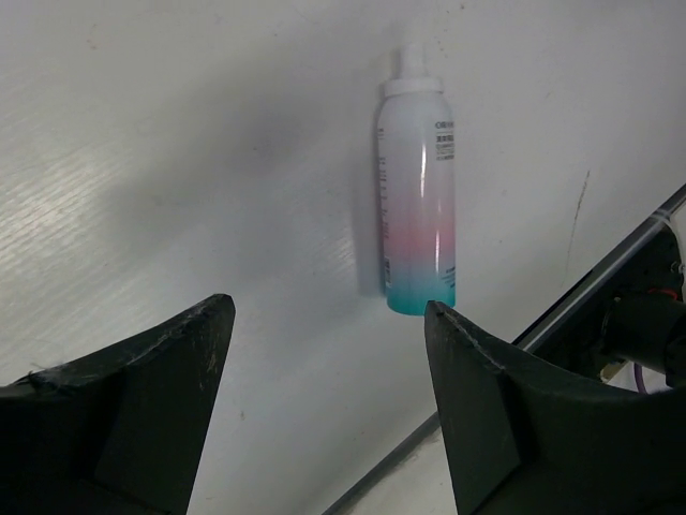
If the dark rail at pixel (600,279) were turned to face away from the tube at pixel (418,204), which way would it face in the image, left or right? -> Right.
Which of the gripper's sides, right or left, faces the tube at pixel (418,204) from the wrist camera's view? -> Right.
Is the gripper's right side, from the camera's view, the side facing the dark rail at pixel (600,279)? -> Yes.
